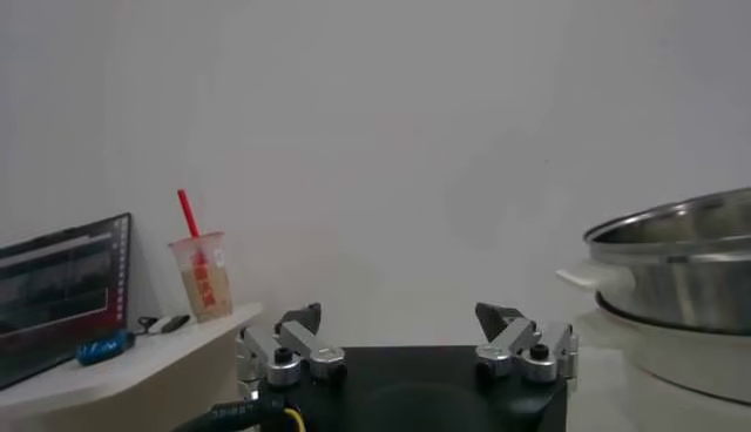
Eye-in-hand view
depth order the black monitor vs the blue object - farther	The black monitor
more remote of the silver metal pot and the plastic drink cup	The plastic drink cup
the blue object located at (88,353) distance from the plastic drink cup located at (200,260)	197mm
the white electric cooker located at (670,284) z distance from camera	321mm
